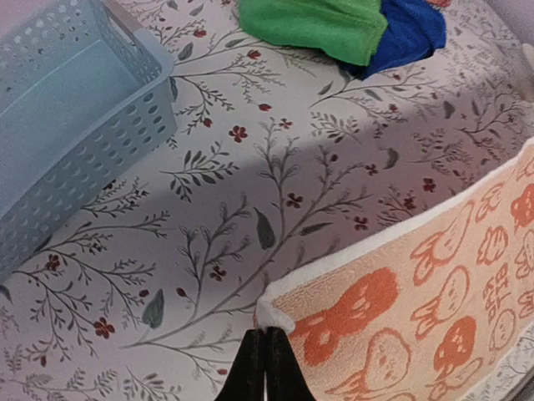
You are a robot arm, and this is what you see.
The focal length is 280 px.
The towel at 345,28 — how far ahead of the fingertips along the approach axis?
=> 21.0 centimeters
L/R offset to the towel at 345,28 from the tips?
=> right: 7.5 centimeters
To point directly at the towel at 345,28, which way does the arm need to shift in the wrist camera view, upward or downward?
=> up
